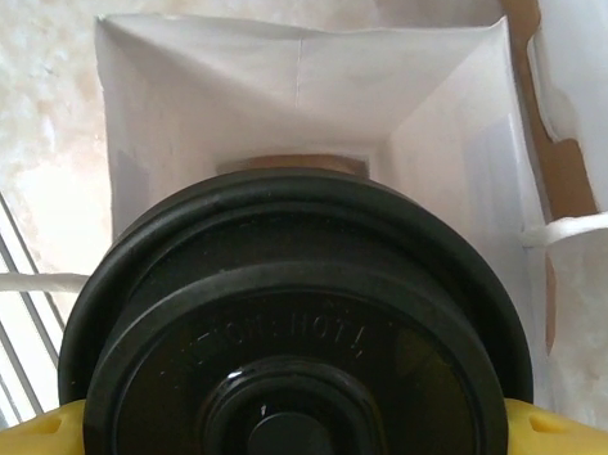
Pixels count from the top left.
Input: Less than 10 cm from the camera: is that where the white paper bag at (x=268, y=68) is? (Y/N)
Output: N
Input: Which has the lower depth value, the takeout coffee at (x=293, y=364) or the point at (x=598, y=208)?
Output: the takeout coffee at (x=293, y=364)
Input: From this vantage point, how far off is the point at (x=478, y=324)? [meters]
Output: roughly 0.094 m
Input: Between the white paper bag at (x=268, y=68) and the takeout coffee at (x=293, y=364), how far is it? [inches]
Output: roughly 5.1 in
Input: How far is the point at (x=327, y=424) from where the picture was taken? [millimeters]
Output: roughly 78 mm
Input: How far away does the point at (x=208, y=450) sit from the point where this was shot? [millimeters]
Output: roughly 78 mm
